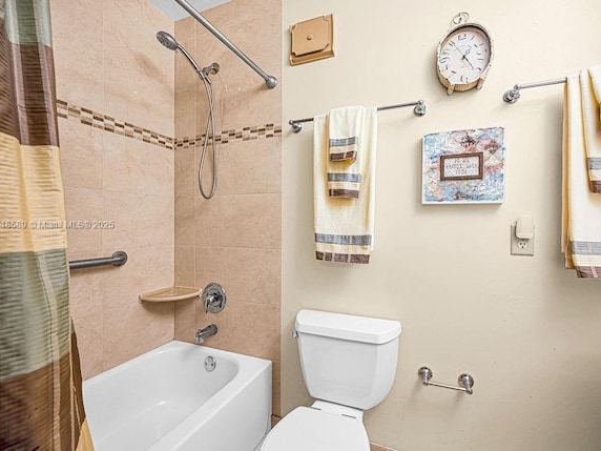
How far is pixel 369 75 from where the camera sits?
4.17 feet

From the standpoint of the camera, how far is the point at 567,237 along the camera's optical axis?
0.92m

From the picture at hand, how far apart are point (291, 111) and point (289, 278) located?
841 millimetres

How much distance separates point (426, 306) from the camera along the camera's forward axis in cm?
119

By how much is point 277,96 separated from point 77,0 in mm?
935

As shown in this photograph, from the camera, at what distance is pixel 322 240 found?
127 centimetres

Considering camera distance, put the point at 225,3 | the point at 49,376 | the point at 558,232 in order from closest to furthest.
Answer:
1. the point at 49,376
2. the point at 558,232
3. the point at 225,3

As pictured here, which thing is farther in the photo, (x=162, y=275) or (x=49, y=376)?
(x=162, y=275)

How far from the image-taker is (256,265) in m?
1.52

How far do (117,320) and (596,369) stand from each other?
2047mm

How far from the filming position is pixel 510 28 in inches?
41.3

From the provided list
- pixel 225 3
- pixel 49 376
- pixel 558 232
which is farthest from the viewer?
pixel 225 3

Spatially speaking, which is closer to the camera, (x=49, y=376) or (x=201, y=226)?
(x=49, y=376)

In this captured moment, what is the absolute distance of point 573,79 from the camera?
922 mm

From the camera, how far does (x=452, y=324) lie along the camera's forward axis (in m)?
1.15

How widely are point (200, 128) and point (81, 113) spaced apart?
1.77 feet

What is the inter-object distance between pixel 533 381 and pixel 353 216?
93 centimetres

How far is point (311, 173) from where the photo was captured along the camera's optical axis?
139 cm

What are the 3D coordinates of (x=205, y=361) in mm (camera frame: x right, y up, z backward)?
(-518, -744, -1578)

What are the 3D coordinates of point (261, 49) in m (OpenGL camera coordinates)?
(-0.20, 0.93, -1.50)

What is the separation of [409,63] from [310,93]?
46 centimetres

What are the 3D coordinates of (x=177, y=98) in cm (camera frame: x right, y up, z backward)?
(-74, 77, -175)

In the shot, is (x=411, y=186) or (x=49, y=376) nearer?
(x=49, y=376)
